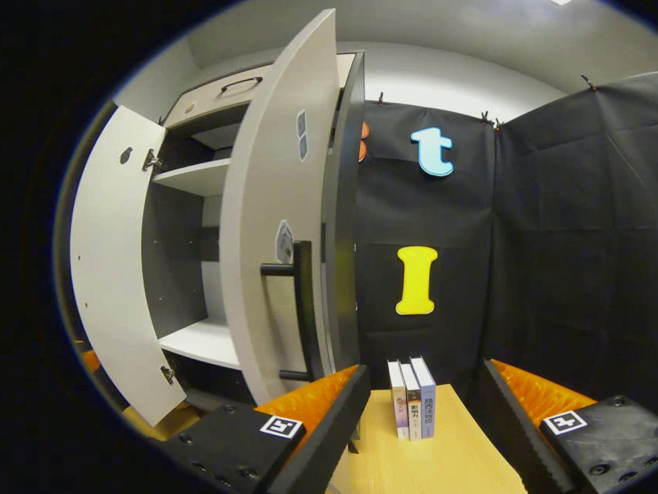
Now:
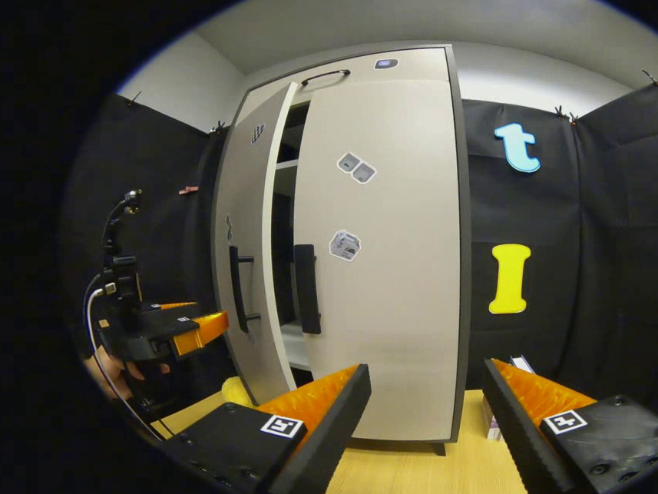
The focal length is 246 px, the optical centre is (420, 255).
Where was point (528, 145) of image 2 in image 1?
[444, 149]
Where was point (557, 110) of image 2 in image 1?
[483, 115]
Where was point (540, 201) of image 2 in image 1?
[450, 204]
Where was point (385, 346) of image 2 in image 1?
hidden
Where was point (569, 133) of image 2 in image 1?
[490, 138]
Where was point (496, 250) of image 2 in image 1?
[402, 251]
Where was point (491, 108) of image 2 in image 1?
[414, 112]
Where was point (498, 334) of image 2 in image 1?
[407, 335]
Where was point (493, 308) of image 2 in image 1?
[400, 309]
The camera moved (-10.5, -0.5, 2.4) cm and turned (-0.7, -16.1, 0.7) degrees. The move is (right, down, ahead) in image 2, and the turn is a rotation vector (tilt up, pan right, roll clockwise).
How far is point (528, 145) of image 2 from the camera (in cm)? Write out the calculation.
Match in image 1: (444, 149)
Lens distortion: too large to triangulate
Depth ≈ 93.9 cm
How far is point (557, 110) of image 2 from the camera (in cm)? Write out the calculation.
Match in image 1: (483, 115)
Lens distortion: too large to triangulate
Depth ≈ 95.1 cm
